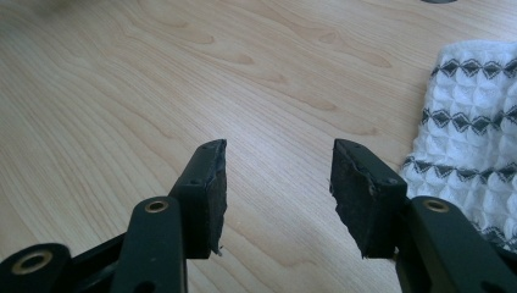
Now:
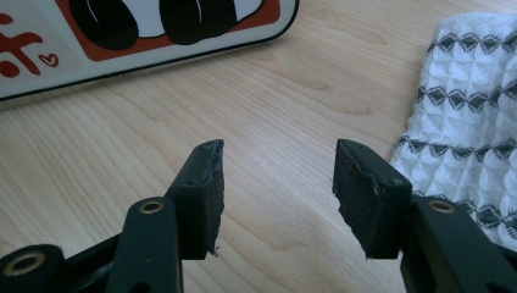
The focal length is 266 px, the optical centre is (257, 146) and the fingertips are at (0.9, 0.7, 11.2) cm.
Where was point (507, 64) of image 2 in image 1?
[509, 89]
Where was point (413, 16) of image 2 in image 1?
[418, 41]
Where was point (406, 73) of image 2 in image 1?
[411, 96]
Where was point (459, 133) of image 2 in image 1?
[463, 155]
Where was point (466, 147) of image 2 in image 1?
[470, 168]
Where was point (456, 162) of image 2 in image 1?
[461, 184]
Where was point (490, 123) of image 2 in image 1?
[494, 146]
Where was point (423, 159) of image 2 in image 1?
[428, 180]
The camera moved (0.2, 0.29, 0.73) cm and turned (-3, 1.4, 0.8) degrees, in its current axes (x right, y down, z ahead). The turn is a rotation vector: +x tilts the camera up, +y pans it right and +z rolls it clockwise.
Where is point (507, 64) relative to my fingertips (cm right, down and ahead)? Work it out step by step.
Same point in image 1: (509, 89)
Lens distortion: small
Without the rotation = (509, 89) rotated by (3, -1.4, -0.8) degrees = (499, 72)
Parallax in x = 499 − 507 = -8 px, too small to triangulate
Depth by eye ≈ 14.5 cm
Right of the camera ≈ 13.8 cm
Down from the camera ≈ -4.5 cm
From the fingertips = (right, down, depth) − fingertips = (13.8, -4.5, 14.5) − (0.9, 0.7, 11.2) = (12.9, -5.2, 3.3) cm
Between the fingers? no
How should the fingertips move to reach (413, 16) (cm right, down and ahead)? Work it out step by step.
Same point in image 1: (418, 41)
Lens distortion: small
Without the rotation = (418, 41) rotated by (3, -1.4, -0.8) degrees = (411, 24)
Parallax in y = 24 − 16 = 8 px, too small to triangulate
Depth by eye ≈ 20.4 cm
Right of the camera ≈ 12.1 cm
Down from the camera ≈ -10.1 cm
From the fingertips = (right, down, depth) − fingertips = (12.1, -10.1, 20.4) − (0.9, 0.7, 11.2) = (11.2, -10.8, 9.2) cm
Between the fingers? no
